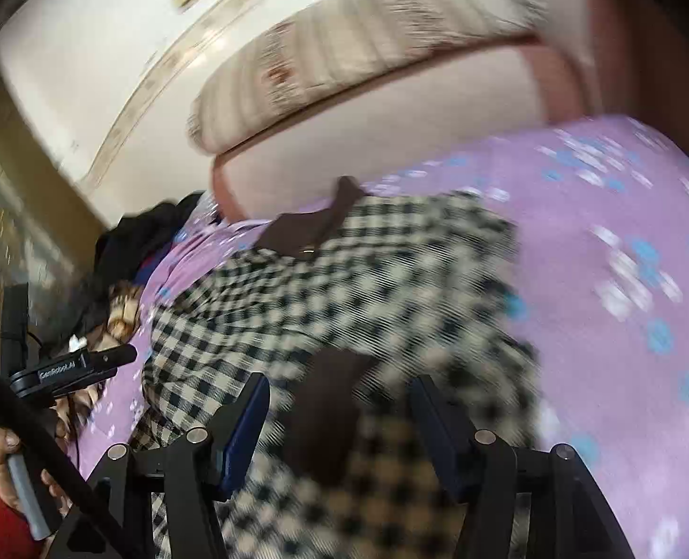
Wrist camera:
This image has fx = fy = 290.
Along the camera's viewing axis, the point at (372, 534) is 0.106 metres out.
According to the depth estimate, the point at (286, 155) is 0.535 metres from the camera.
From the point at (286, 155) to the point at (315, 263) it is 0.322 metres.
